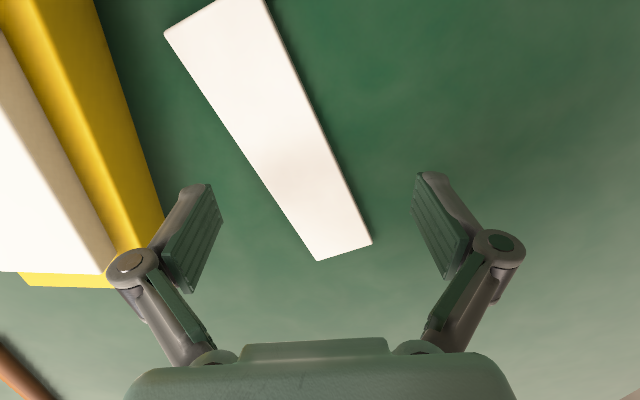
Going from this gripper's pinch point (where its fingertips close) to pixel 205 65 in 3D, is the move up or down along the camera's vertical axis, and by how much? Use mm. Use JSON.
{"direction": "up", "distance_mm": 66}

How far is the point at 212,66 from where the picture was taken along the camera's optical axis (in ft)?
0.45

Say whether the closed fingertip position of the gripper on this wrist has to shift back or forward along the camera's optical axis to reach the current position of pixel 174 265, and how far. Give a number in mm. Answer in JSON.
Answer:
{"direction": "back", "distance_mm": 39}

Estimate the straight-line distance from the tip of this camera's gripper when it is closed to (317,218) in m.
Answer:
0.07

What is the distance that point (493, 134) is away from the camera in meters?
0.17

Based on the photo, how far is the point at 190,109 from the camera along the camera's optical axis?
0.16m

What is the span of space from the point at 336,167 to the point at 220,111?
0.245ft

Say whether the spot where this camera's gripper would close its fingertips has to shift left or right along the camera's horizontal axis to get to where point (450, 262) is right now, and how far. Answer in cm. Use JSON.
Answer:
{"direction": "right", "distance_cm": 5.1}

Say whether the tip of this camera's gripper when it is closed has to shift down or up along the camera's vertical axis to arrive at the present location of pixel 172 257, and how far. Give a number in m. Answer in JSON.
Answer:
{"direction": "down", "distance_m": 0.021}

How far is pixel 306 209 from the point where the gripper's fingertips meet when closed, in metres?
0.06

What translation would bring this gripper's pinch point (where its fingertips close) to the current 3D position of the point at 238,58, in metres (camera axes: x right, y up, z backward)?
(-0.038, 0.068, 0.001)

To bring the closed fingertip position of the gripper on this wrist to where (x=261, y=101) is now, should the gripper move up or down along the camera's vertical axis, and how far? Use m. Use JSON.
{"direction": "up", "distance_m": 0.052}

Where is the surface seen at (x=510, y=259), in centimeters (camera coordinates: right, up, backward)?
(5.9, -1.8, -8.5)

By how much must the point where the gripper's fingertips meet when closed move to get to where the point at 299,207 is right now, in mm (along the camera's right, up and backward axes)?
(-12, -7, -57)

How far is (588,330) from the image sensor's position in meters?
0.33

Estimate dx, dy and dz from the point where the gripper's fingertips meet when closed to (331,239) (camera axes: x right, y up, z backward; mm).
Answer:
(11, -32, -77)

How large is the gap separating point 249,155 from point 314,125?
44 millimetres

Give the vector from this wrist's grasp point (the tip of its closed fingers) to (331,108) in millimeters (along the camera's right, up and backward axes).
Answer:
(9, 52, -23)

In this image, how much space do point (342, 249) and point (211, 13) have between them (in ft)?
0.56

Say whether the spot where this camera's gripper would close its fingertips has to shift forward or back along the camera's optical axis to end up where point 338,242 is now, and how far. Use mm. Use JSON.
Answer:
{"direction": "forward", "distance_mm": 79}
